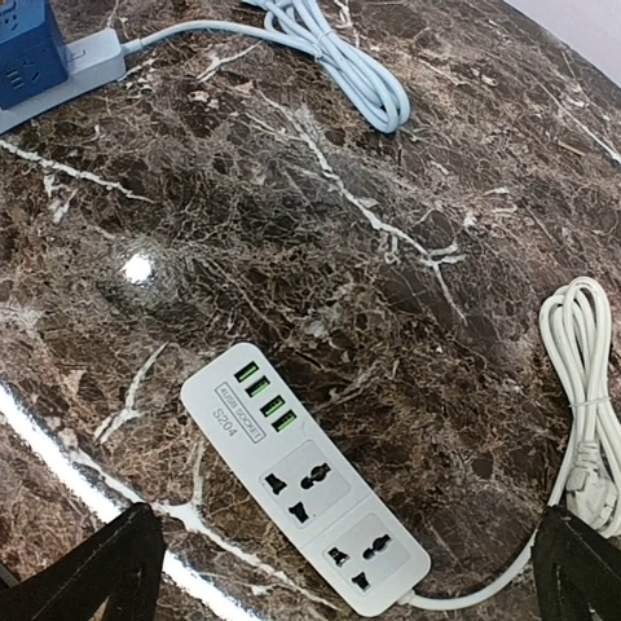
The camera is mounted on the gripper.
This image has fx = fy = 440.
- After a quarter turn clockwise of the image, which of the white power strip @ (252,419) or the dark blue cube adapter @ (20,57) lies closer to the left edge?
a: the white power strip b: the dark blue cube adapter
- a
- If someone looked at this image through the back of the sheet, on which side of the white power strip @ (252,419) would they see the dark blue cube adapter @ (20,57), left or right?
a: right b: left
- a
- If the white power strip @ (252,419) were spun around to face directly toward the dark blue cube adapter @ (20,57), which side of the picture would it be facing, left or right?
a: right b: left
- b
